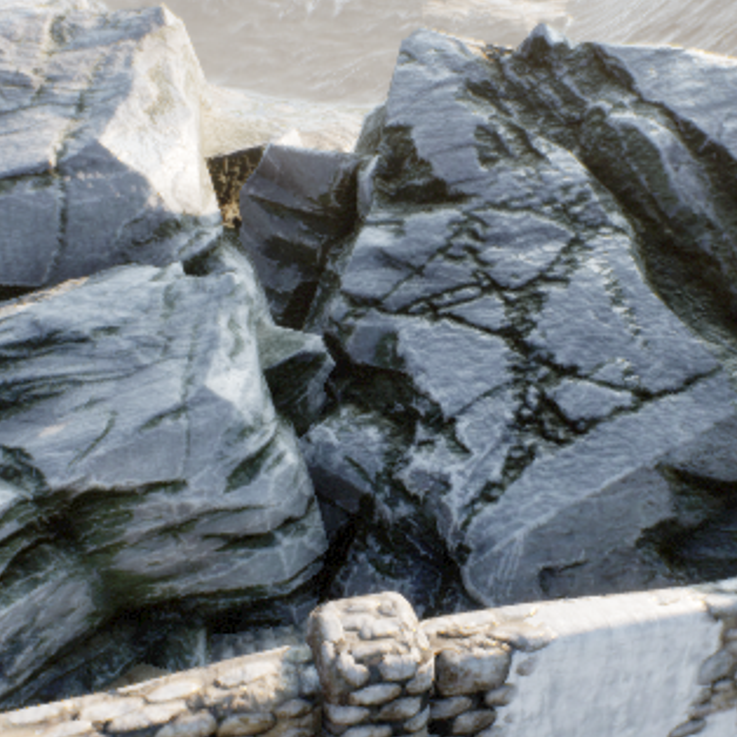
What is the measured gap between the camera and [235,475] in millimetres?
8629

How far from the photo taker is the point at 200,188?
1437 centimetres

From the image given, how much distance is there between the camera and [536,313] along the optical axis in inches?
383

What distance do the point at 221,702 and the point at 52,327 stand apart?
673cm

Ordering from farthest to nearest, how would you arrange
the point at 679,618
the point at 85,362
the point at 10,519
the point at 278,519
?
the point at 85,362 → the point at 278,519 → the point at 10,519 → the point at 679,618

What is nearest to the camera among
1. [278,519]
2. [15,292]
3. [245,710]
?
[245,710]

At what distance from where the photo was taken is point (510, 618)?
5.45m

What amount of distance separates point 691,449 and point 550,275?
3157 mm

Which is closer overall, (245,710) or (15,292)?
(245,710)

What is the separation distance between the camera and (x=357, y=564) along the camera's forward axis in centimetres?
946

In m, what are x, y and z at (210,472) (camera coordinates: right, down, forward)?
(-1.73, 1.14, 8.52)

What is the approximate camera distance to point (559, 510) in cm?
790

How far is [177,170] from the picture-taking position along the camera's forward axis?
45.1ft

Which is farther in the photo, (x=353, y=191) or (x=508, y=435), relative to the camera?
(x=353, y=191)

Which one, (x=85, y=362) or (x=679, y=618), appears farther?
(x=85, y=362)

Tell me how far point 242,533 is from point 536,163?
289 inches

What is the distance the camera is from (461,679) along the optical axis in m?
5.13

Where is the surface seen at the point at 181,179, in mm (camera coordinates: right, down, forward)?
(-3353, -3464, 13760)

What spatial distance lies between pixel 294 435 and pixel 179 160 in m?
6.49

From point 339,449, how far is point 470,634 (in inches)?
183

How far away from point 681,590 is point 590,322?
4.25 metres

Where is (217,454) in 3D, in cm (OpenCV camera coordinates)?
(-168, 95, 865)

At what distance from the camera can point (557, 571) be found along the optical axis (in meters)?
8.05
